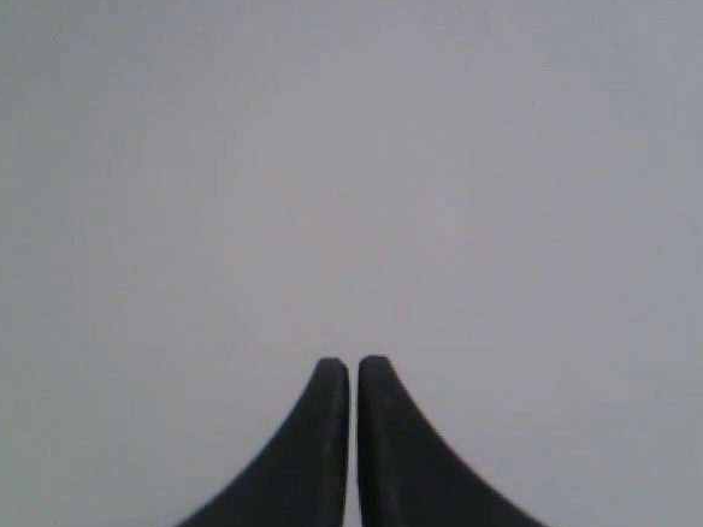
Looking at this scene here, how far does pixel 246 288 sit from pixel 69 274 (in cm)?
20.1

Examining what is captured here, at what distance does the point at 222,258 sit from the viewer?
0.665 m

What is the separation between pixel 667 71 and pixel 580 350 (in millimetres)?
312

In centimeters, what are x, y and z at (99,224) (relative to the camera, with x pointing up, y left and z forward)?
(4.4, 28.3, 67.2)

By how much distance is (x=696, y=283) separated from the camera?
62.8 centimetres

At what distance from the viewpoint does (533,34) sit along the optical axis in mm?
636

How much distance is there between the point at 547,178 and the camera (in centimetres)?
63.8

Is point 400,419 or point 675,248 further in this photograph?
point 675,248

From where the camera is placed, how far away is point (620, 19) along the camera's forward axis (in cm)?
63.1

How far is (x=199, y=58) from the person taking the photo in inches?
25.69

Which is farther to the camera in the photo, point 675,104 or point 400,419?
point 675,104

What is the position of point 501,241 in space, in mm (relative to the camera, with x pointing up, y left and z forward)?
(24, -163, 643)

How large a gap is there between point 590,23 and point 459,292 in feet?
1.060

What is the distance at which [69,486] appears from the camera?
68.9 cm

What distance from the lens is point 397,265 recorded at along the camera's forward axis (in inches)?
25.64

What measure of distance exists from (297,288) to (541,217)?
27.6 centimetres

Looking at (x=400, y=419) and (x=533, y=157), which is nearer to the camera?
(x=400, y=419)

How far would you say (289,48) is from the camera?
0.647 meters

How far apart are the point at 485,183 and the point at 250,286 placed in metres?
0.283

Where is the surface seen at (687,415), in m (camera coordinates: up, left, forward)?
(-0.160, -0.355, 0.636)

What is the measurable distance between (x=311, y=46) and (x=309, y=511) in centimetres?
63.8
